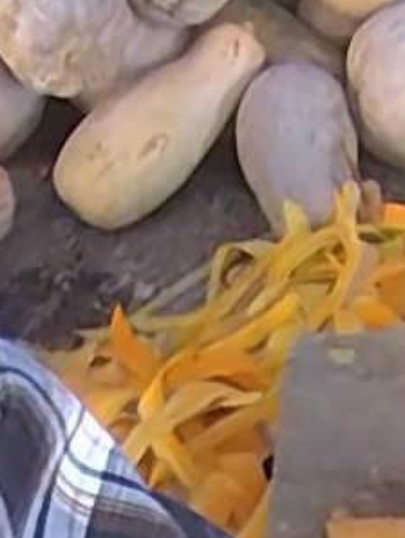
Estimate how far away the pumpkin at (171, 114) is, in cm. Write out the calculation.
Opposite edges: (71, 211), (252, 31)
Real span ≈ 28.4 cm
Span in pixels = √((252 - 71)² + (211 - 31)²) = 255 px
Focal length ≈ 1100 px
Distance from the camera = focal length × real span / span in pixels = 1100 × 28.4 / 255 = 122.5 cm
